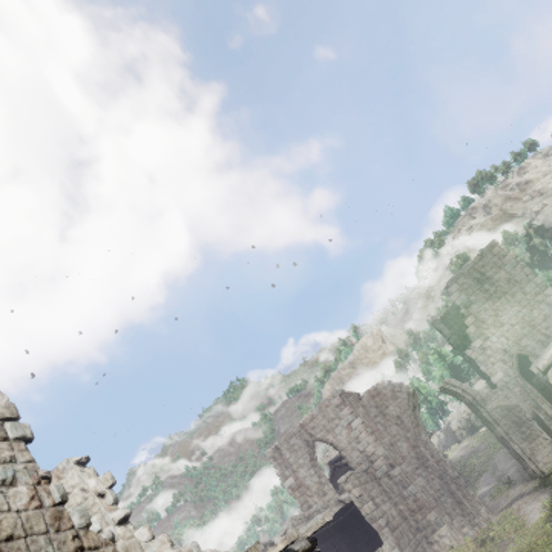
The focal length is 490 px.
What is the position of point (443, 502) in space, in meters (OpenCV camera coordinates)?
(9.19, 12.19, 25.46)

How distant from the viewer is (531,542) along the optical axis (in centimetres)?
1796

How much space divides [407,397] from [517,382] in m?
6.13

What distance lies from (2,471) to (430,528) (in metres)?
23.4

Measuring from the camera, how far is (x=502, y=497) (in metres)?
25.9

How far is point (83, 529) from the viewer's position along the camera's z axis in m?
8.42

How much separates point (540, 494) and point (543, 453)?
3.17 m

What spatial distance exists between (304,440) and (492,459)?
1766 cm

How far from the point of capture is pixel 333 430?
28674 millimetres

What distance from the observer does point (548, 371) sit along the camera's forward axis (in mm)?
15128

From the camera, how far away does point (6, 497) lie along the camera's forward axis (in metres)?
7.73

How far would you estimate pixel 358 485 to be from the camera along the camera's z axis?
2358cm

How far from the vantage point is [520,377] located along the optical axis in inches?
1009

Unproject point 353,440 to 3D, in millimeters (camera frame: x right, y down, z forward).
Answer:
(4684, 9551, 28005)

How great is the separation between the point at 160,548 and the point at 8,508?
473 centimetres

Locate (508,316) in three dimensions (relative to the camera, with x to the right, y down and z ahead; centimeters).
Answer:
(1346, 235, 2668)

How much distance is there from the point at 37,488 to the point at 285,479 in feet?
75.4

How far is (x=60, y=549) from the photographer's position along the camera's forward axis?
306 inches
